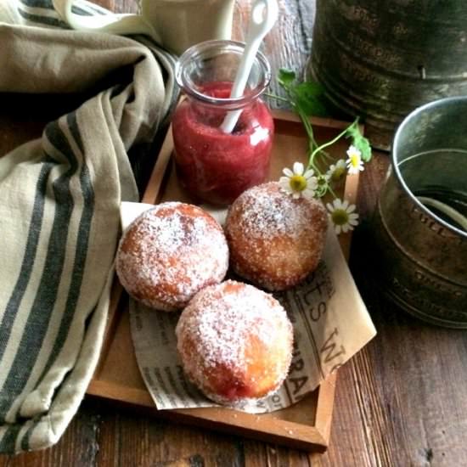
Edge to edge, the doughnut with sugar coating at (235,343) spans 7 centimetres.
The width of the newspaper print paper is 14 centimetres.
Measured point to point, the newspaper print paper at (307,312) and the doughnut with sugar coating at (235,343) are 8 centimetres apart.
Depth-wise, of the doughnut with sugar coating at (235,343) and the glass jar, the nearer is the doughnut with sugar coating.
A grasp on the glass jar requires a jaw opening of about 7 centimetres.
Width-wise, the wooden serving tray comes in at 14 centimetres.
The estimated depth of the wooden serving tray from the camera is 60 centimetres.
